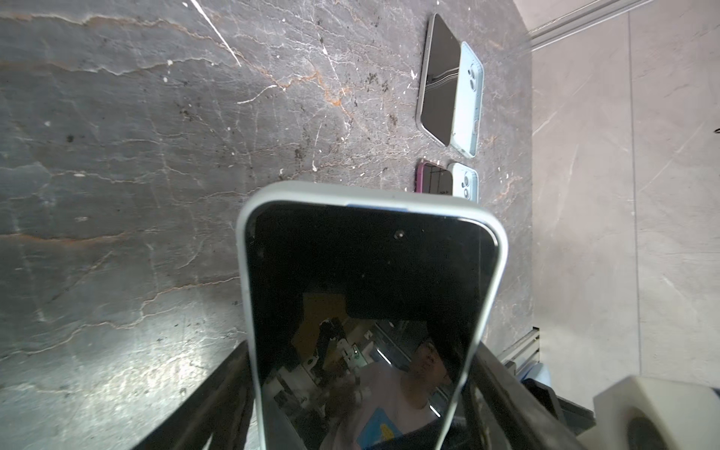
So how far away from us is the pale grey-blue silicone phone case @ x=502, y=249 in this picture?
70 mm.
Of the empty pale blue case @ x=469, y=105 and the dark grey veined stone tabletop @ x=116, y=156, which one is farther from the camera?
The empty pale blue case.
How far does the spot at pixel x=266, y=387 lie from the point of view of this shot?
87 mm.
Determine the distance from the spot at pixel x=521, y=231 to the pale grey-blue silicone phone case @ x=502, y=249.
602 mm.
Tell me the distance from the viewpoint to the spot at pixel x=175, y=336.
139 mm.
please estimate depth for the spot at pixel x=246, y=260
70 mm.
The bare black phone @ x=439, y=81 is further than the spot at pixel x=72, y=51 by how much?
205 mm.
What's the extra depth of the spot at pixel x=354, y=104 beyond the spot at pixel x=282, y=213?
166 mm.
